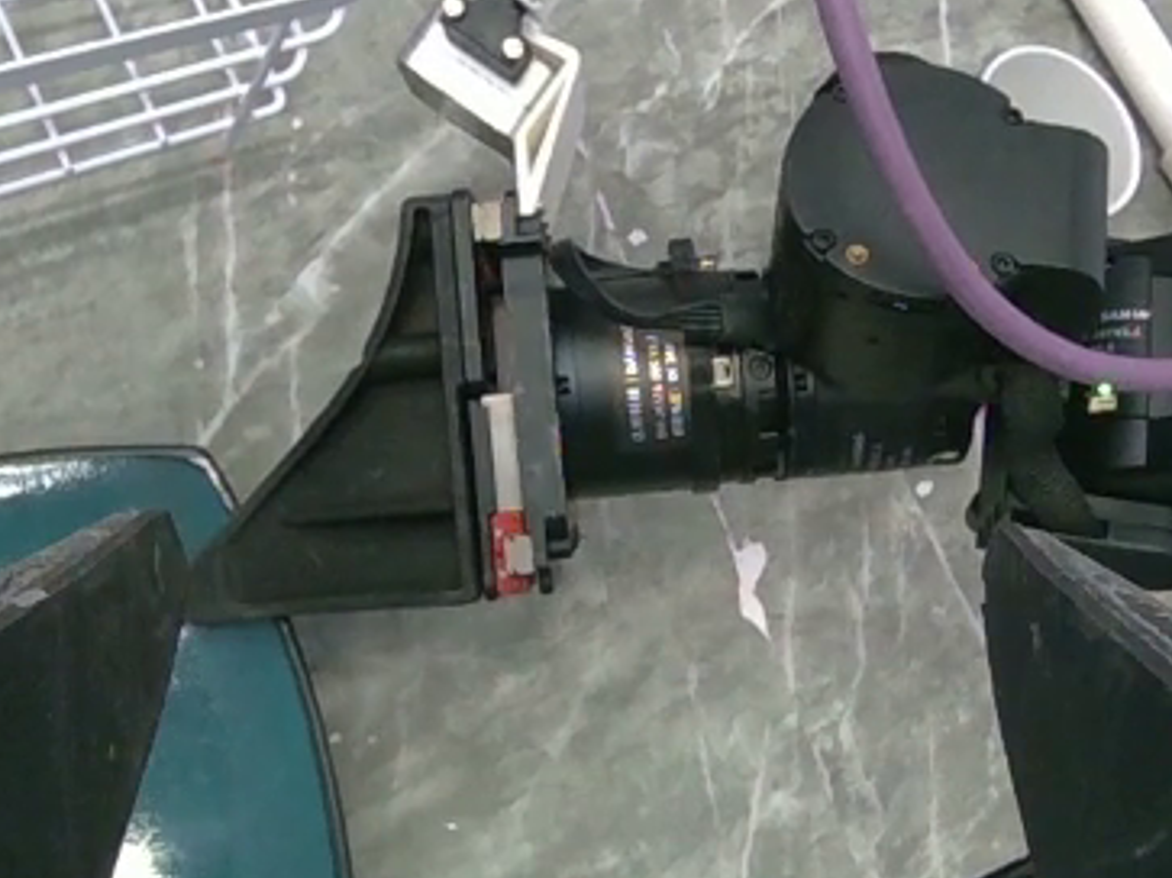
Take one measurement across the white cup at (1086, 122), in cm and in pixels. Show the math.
Physical span ≈ 6.7 cm
Opposite edges: (1016, 49), (1139, 178)
Span in pixels = sqrt((1139 - 1016)^2 + (178 - 49)^2) = 178 px
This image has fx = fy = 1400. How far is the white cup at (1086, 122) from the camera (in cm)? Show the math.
Depth = focal length * physical span / span in pixels = 1400 * 6.7 / 178 = 52.7 cm
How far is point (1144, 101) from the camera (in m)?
0.62
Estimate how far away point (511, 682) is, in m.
0.45
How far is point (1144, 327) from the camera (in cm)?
32.7
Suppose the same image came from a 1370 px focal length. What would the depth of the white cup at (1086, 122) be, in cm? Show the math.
Depth = focal length * physical span / span in pixels = 1370 * 6.7 / 178 = 51.6 cm
